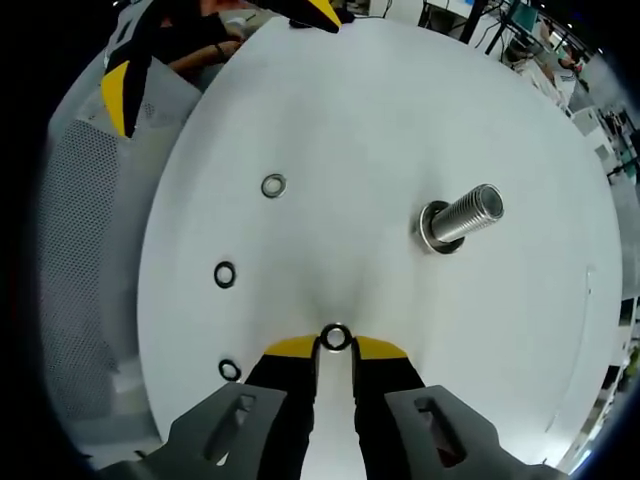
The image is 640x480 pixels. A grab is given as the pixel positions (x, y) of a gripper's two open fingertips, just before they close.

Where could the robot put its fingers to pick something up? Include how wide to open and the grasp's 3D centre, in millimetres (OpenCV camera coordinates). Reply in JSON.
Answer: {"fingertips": [[439, 188], [472, 254]], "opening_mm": 42, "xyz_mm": [72, -13, 102]}

